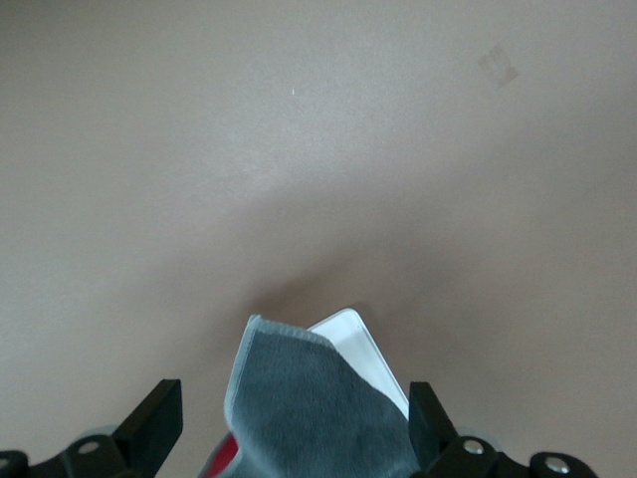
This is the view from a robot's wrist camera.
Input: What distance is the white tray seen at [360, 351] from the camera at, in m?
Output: 0.323
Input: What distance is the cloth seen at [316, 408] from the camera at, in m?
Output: 0.202
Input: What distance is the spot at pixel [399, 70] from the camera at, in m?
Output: 0.296
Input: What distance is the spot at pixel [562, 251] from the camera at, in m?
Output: 0.327
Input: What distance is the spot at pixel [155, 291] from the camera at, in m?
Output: 0.307
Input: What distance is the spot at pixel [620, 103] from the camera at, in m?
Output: 0.312
